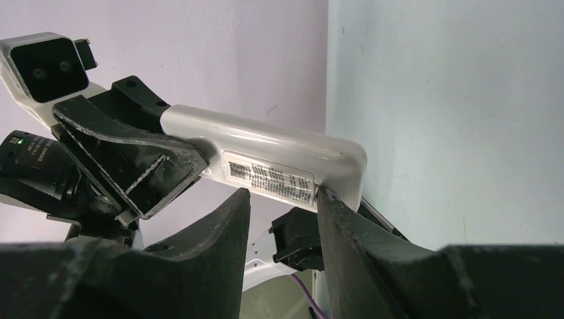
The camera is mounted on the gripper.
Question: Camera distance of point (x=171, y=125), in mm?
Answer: 177 mm

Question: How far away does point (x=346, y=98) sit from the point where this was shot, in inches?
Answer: 20.7 in

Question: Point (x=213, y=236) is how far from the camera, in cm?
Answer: 8.3 cm

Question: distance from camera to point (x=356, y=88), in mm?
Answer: 479 mm

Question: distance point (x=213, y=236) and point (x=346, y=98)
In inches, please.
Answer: 19.0 in

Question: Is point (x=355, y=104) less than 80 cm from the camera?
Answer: Yep

